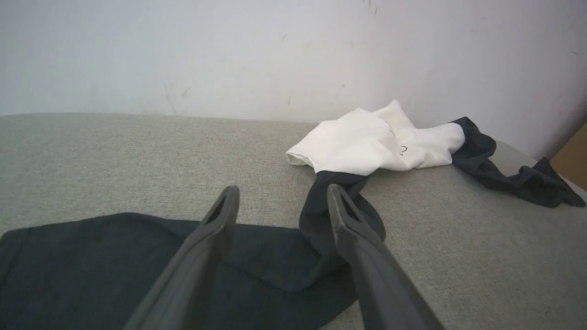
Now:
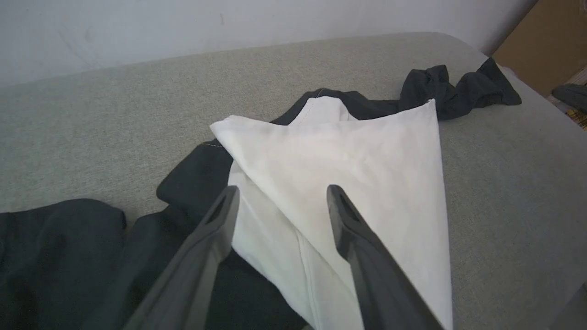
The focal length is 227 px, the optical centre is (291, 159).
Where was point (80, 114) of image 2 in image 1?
[163, 139]
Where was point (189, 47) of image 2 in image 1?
[257, 116]
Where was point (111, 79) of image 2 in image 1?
[194, 122]
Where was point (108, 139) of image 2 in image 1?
[179, 159]
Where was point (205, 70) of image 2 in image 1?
[269, 129]
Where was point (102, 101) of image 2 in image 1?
[183, 134]
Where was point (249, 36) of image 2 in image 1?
[307, 115]
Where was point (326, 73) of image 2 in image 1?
hidden
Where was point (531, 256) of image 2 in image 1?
out of view
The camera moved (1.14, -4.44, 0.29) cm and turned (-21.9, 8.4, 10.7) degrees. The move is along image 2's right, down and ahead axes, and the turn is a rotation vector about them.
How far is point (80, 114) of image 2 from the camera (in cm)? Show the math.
Match in image 1: (163, 139)
Lens distortion: too large to triangulate
Estimated depth ~ 23.6 cm
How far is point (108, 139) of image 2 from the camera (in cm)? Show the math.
Match in image 1: (179, 159)
Lens distortion: small
Corrected for the turn = (179, 159) rotated by (21.9, -8.4, -10.7) degrees = (119, 93)
Disparity in y = 93 - 139 = -46 px
Pixels from centre = 93 - 159 = -66 px
Depth = (focal length * move down - pixels from centre * move ahead) / disparity = (227 * (-4.44) - (-66) * 0.29) / (-46) = (-1007.88 - (-19.14)) / (-46) = -988.74 / (-46) = 21.5 cm
